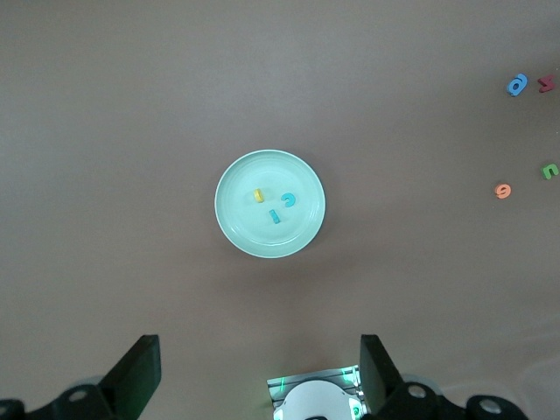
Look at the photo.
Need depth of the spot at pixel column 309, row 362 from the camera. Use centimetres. 70.4
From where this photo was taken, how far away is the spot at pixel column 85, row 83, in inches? 23.3
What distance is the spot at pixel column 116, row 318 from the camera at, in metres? 0.690
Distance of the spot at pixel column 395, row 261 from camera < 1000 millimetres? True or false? true
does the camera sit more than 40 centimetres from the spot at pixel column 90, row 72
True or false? true
